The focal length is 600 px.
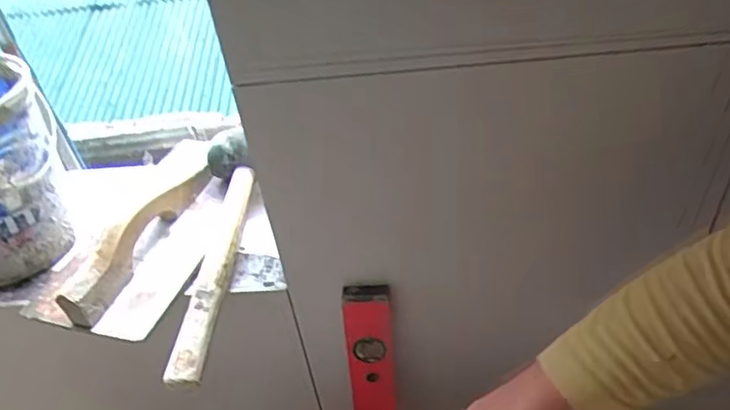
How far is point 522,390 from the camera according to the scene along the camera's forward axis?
0.39m

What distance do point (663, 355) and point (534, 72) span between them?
0.22 m

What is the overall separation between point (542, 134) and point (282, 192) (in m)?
0.24

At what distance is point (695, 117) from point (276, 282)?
0.42 metres

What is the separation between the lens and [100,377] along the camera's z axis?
111.0 centimetres

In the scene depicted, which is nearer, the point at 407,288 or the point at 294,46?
the point at 294,46

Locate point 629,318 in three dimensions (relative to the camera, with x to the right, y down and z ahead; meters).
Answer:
(0.167, 0.072, 0.378)

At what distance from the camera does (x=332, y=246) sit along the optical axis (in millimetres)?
591

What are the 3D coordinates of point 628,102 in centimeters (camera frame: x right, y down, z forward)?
(21.1, -8.2, 48.0)

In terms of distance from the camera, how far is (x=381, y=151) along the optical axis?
527mm

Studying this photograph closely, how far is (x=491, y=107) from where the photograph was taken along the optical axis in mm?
492

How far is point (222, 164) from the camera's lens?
2.391 ft

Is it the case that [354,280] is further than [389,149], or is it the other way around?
[354,280]

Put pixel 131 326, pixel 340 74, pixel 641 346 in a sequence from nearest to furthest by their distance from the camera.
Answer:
pixel 641 346
pixel 340 74
pixel 131 326

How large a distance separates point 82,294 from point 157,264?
0.319ft

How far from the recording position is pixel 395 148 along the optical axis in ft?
1.72

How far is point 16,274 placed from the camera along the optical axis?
0.67 meters

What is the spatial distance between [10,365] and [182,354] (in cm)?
75.7

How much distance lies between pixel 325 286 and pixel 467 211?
0.542 ft

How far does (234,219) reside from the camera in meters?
0.67

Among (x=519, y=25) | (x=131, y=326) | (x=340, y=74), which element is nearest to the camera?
(x=519, y=25)

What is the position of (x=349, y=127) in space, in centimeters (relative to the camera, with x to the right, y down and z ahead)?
(-1.3, -6.6, 50.8)

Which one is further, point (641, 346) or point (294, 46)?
point (294, 46)
